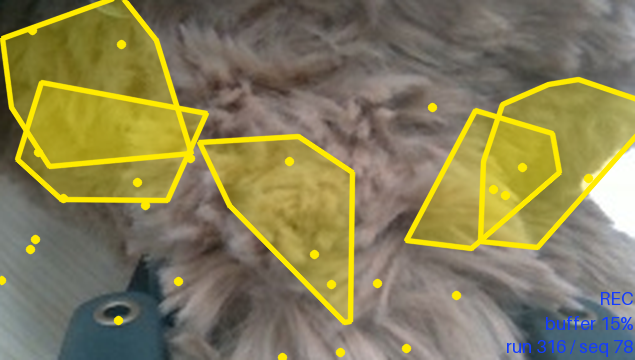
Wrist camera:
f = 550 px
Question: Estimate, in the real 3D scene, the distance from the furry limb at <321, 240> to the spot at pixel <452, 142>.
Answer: My estimate is 0.024m.

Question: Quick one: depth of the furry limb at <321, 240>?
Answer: That's 0.069m.

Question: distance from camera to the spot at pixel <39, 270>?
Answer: About 0.150m.

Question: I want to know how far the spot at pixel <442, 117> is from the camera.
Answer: Around 0.079m.

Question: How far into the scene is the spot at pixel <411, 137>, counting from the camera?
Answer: Somewhere near 0.077m.

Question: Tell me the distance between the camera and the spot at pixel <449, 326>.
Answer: The spot at pixel <449, 326> sits about 0.068m away.

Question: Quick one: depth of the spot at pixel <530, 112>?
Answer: About 0.087m from the camera.

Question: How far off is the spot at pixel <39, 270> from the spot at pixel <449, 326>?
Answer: Close to 0.127m.

